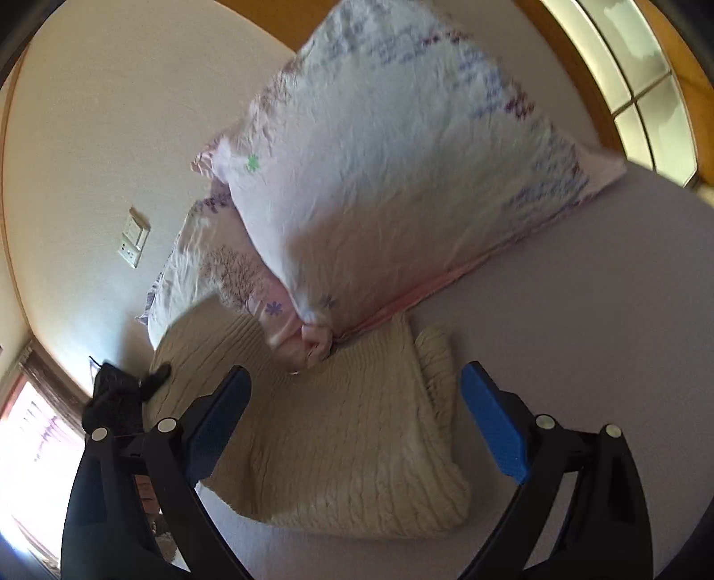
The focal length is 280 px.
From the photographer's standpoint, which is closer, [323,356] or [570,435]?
[570,435]

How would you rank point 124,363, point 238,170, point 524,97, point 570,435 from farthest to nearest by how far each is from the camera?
point 124,363 → point 238,170 → point 524,97 → point 570,435

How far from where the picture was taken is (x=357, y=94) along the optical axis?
240 millimetres

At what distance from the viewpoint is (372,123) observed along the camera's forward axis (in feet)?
0.815

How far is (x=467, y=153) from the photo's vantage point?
23.5cm

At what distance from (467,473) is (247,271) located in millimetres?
410

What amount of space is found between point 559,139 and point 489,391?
0.310m

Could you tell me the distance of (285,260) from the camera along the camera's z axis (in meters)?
0.354

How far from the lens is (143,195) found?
514 mm

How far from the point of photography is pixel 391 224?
28.8cm

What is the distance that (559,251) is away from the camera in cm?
22.2

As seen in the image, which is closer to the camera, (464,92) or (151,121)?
(464,92)

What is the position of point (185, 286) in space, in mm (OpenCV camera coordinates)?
(-319, -12, 451)

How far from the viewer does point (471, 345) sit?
235mm

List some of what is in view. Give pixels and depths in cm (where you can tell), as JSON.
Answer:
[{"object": "sweater", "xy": [339, 428]}, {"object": "wall switch", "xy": [134, 238], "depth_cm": 58.2}, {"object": "flowered pillow", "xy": [401, 155], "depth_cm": 25.4}, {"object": "pale purple bed", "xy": [580, 335], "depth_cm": 14.9}, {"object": "window", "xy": [625, 80]}]

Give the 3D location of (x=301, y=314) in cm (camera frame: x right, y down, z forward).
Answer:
(-7.8, 3.3, 40.1)

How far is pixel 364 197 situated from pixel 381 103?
0.353 ft

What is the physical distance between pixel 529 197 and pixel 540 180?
24 mm
